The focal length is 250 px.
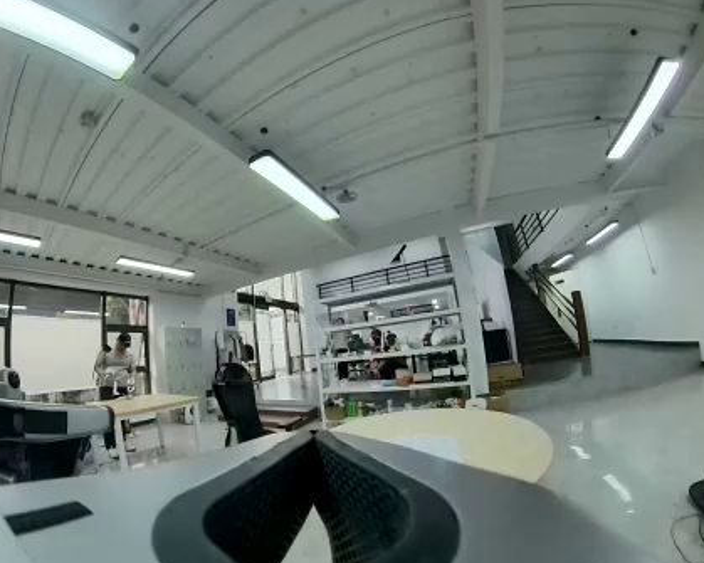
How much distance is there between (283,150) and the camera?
2.07 metres

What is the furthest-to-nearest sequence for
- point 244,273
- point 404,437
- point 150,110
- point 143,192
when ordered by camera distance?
point 244,273, point 143,192, point 150,110, point 404,437

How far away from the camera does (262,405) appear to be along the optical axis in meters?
4.05

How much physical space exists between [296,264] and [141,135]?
3.16 meters

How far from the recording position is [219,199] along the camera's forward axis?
2.50 metres

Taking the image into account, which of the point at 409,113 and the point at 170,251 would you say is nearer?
the point at 409,113

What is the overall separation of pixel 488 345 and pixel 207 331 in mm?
5727

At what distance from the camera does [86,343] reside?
2.95m

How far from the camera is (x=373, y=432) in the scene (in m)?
1.09

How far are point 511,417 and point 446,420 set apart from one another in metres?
0.31

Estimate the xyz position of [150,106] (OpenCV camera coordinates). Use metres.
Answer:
(-1.202, -1.148, 1.146)

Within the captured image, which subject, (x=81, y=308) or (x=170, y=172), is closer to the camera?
(x=170, y=172)

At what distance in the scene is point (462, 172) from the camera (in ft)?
9.11

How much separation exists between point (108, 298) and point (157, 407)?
3.23m

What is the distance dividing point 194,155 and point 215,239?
1719 millimetres

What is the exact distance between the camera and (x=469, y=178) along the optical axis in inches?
114.78

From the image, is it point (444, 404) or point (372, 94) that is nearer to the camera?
point (372, 94)

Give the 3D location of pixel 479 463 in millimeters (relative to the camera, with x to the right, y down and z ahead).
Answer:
(427, 559, 658)

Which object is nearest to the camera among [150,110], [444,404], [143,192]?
[150,110]

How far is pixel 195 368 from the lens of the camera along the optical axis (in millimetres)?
4282

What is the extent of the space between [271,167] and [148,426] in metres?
4.71

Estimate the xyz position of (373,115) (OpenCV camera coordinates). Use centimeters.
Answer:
(20.0, -132.5, 187.8)

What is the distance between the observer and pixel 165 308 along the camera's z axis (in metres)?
4.31
